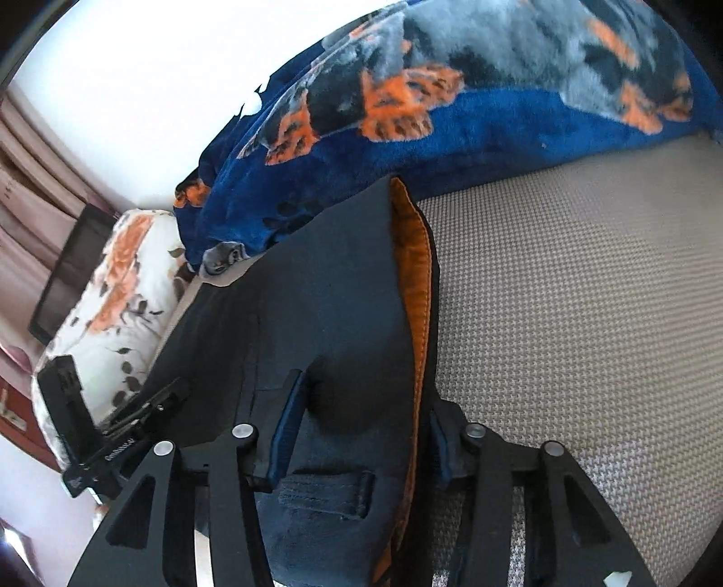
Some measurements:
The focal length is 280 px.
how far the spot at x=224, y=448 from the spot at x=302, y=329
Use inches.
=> 2.8
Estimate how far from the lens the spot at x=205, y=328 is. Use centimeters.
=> 21.0
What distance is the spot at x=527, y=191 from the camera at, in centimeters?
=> 14.4
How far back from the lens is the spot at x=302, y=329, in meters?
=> 0.129
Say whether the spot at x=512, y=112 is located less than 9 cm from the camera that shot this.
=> no
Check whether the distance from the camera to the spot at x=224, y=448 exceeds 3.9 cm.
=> yes
